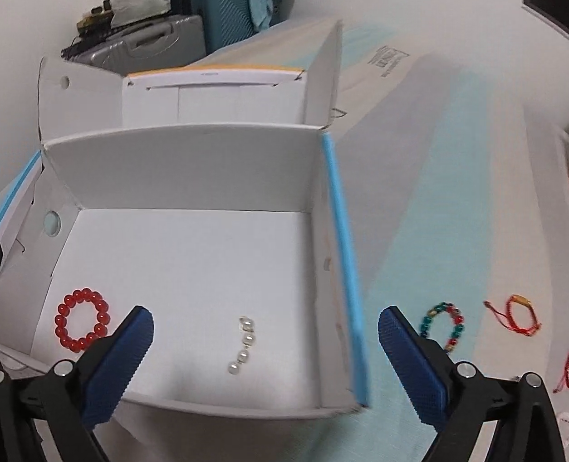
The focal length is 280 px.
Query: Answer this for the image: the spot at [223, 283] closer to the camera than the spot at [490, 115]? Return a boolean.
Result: True
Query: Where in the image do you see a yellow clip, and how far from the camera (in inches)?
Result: This photo doesn't show any yellow clip.
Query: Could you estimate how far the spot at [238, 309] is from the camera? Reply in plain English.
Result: It's 10.3 inches away.
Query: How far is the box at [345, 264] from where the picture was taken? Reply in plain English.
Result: Looks like 6.6 inches.
